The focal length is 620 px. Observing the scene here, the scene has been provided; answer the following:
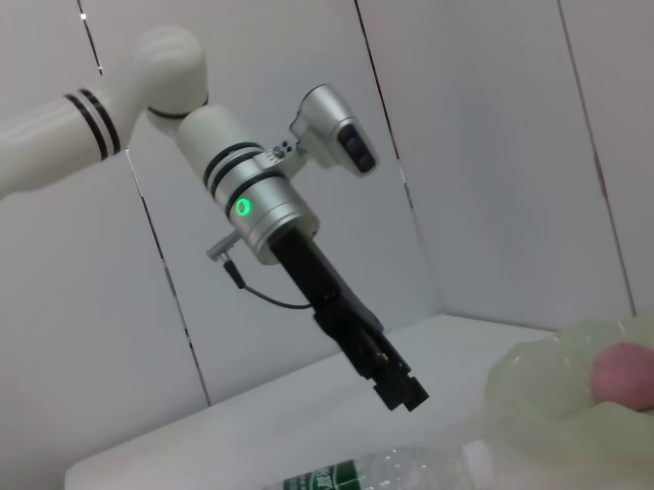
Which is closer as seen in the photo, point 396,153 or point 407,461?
point 407,461

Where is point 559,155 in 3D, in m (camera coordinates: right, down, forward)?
(0.251, -0.101, 0.693)

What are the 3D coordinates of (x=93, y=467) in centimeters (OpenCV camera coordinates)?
(-30.1, 27.6, 78.1)

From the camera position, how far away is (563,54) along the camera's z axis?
2.118ft

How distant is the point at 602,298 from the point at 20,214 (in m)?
0.73

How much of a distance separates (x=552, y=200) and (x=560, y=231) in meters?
0.04

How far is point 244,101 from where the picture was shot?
0.91 m

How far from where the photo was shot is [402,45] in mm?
903

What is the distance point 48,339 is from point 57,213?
0.17m

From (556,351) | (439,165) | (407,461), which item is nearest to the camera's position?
(407,461)

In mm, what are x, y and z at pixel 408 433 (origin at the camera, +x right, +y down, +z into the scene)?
(74, 186, 617)

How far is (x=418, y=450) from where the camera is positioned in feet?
1.50

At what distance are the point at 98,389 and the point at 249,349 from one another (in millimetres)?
215

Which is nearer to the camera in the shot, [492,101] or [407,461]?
[407,461]

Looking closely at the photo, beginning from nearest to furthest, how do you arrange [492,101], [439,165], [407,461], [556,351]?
[407,461]
[556,351]
[492,101]
[439,165]

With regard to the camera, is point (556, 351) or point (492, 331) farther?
point (492, 331)

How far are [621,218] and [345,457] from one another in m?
0.37

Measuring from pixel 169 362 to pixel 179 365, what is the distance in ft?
0.05

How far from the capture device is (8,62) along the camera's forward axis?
2.637ft

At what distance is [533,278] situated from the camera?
2.613 ft

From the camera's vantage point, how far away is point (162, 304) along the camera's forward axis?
2.915 feet

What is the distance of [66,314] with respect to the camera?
2.773 ft

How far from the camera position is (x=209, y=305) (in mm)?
912
